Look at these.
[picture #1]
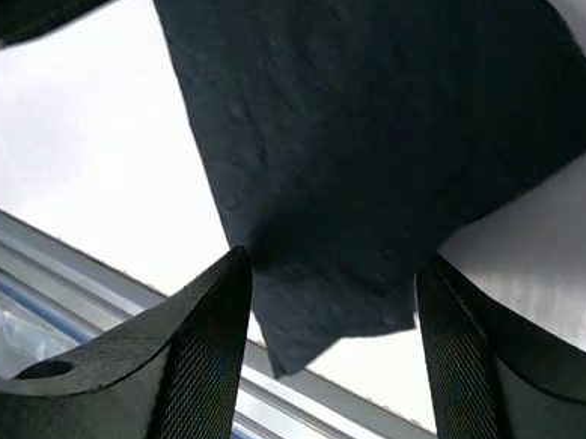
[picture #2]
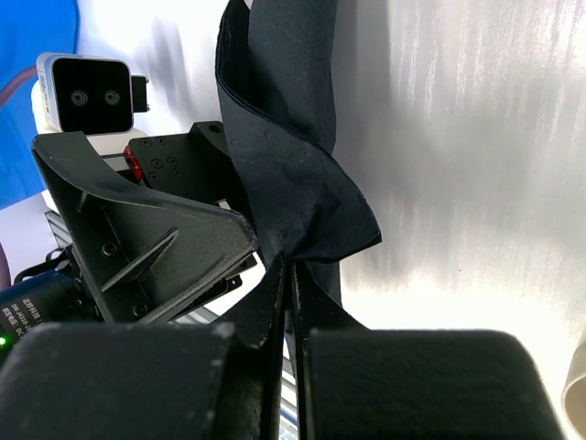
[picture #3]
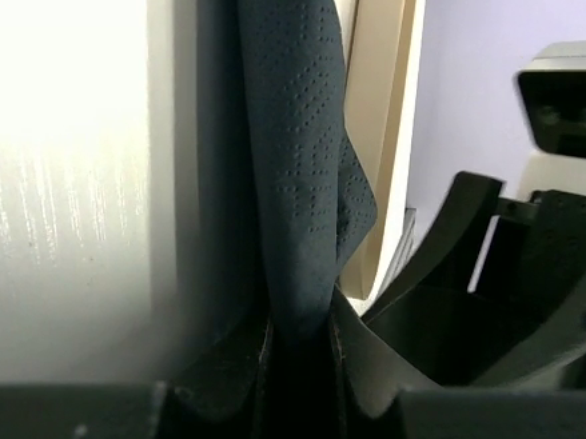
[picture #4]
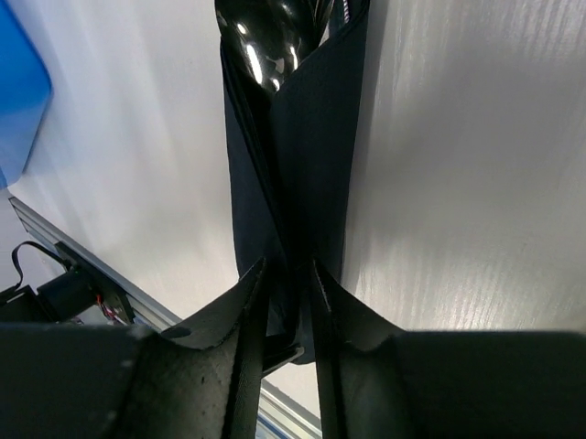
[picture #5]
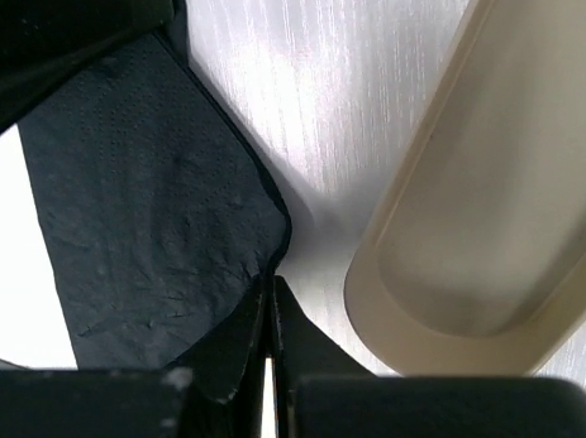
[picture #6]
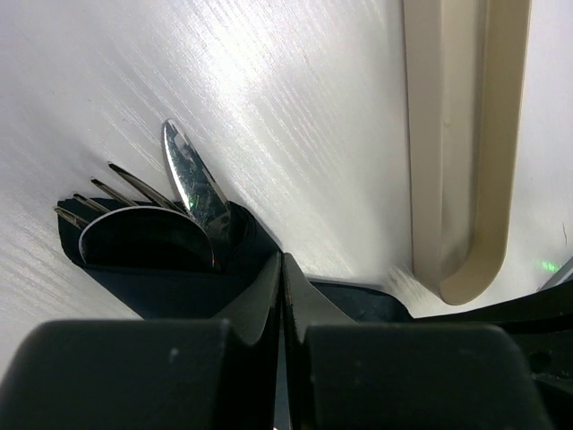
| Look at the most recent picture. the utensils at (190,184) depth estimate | 12 cm |
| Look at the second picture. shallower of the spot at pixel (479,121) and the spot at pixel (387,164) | The spot at pixel (479,121) |
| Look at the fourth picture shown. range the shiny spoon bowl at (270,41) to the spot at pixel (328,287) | 9 cm |
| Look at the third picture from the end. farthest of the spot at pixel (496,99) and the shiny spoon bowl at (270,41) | The shiny spoon bowl at (270,41) |
